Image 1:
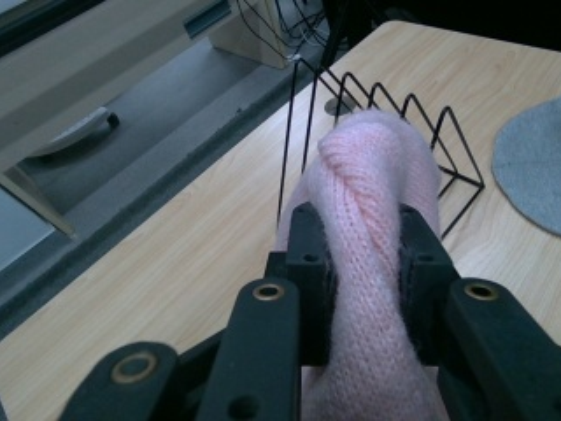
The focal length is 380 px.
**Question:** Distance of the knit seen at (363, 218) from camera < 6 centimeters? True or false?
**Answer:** false

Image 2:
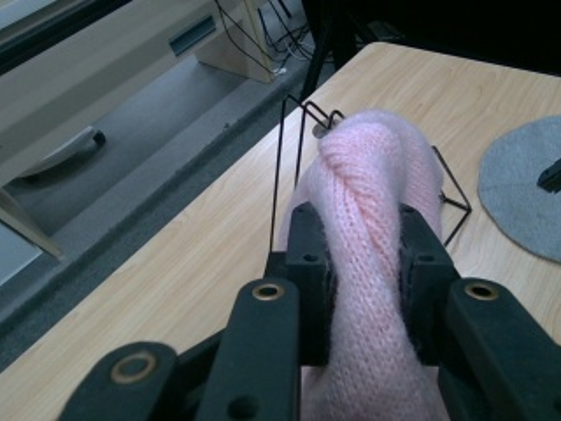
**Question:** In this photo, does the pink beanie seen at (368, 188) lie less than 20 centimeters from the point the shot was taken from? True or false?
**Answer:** true

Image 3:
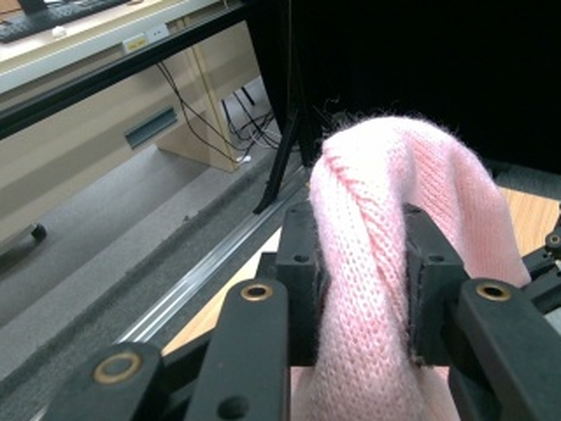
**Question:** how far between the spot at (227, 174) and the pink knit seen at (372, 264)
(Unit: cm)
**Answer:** They're about 168.2 centimeters apart.

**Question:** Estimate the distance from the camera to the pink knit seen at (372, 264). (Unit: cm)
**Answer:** The pink knit seen at (372, 264) sits about 8.4 centimeters away.

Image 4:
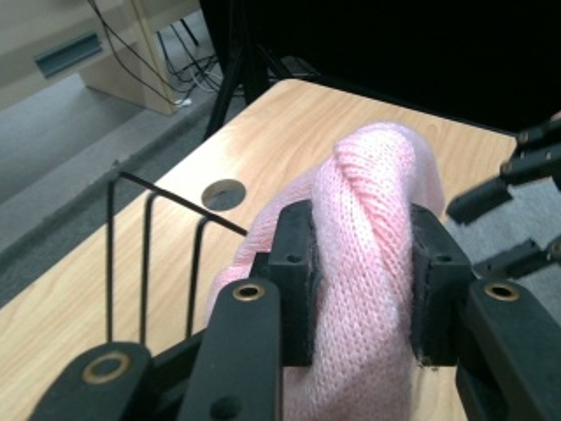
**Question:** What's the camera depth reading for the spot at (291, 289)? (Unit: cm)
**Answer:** About 7.7 centimeters from the camera.

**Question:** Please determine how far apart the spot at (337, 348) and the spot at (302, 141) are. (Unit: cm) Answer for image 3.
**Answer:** About 152.4 centimeters, straight-line.

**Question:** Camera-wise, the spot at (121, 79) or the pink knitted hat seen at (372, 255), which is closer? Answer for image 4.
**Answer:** Should be the pink knitted hat seen at (372, 255).

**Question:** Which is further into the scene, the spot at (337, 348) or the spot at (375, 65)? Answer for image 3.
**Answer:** The spot at (375, 65), it's more distant.

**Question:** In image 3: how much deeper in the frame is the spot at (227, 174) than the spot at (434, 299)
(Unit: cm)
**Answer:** Approximately 166.0 centimeters.

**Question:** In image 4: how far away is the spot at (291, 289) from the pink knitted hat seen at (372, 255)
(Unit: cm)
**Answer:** Roughly 2.0 centimeters.

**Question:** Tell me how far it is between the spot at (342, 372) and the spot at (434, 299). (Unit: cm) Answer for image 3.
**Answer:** 2.5 centimeters

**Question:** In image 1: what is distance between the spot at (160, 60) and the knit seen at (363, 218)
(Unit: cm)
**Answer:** Straight line: 149.7 centimeters.

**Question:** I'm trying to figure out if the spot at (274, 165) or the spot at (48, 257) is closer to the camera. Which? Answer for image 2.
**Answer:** The closer one is the spot at (274, 165).

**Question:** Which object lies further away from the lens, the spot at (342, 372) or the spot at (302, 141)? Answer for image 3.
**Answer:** That would be the spot at (302, 141).

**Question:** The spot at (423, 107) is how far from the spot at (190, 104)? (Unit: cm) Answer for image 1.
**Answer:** Close to 145.1 centimeters.

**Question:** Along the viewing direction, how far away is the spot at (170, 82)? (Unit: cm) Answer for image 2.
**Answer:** Approximately 203.7 centimeters.

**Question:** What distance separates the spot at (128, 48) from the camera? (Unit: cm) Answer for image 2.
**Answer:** The spot at (128, 48) sits about 132.8 centimeters away.

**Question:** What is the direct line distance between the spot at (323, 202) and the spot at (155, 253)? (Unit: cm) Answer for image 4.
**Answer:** They're about 31.8 centimeters apart.

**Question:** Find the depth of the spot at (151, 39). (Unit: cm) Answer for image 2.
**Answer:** Somewhere near 136.9 centimeters.

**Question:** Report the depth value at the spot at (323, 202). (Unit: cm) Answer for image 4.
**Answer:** Approximately 9.5 centimeters.

